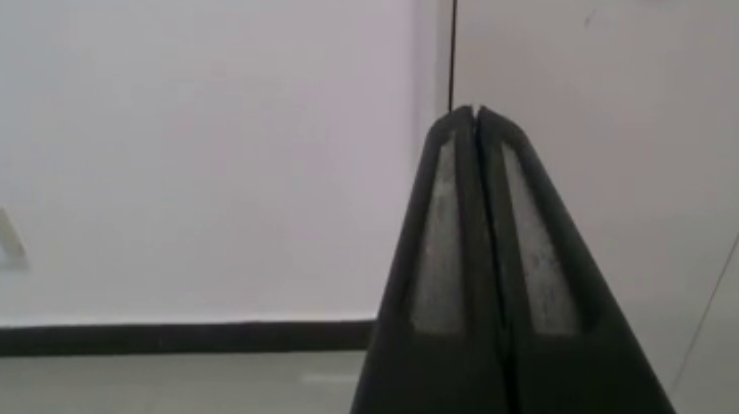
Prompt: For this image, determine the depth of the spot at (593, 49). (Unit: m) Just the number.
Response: 0.391

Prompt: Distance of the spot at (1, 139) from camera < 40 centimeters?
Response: No

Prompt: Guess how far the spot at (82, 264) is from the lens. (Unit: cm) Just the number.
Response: 89.4

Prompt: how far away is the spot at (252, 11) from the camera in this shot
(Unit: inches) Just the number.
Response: 26.1

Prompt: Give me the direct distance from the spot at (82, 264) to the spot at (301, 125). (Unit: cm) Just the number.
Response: 36.6

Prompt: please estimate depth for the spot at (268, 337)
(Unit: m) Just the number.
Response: 0.981

